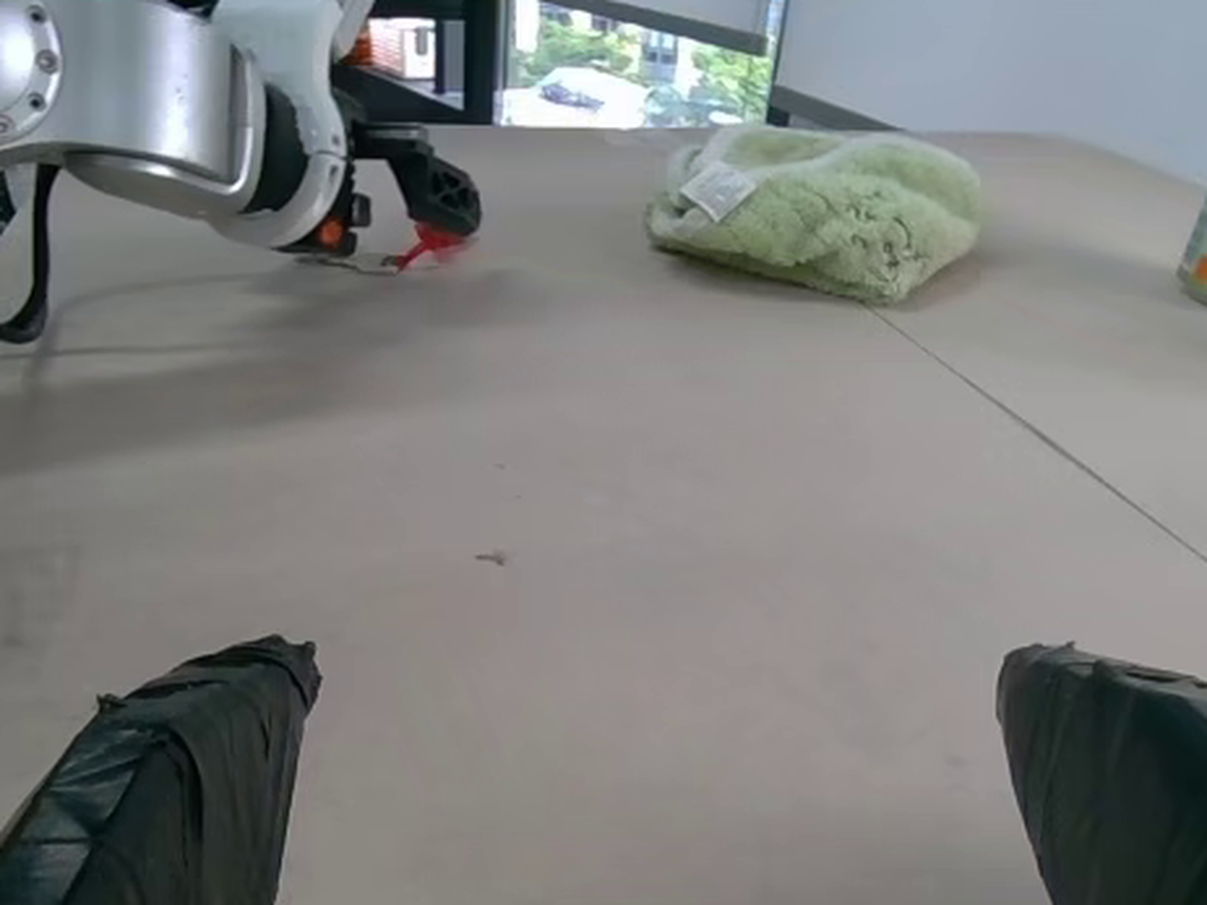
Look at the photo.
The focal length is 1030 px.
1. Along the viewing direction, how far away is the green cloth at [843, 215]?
44.7 centimeters
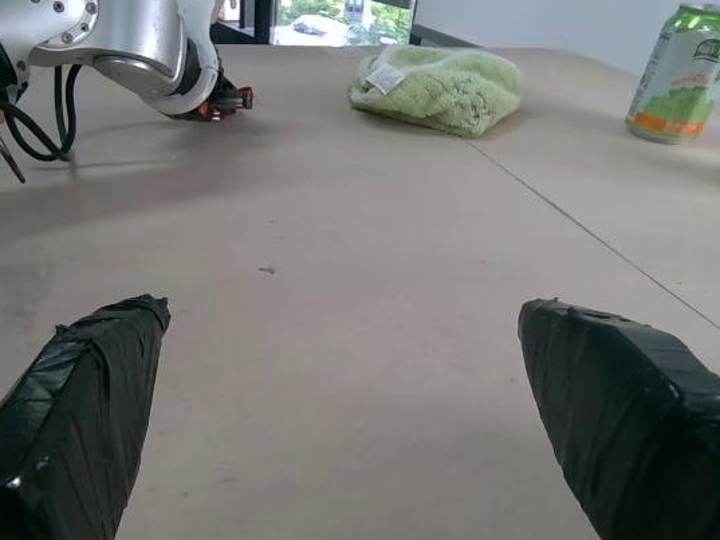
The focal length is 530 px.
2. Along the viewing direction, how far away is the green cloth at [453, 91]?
44.3 centimeters
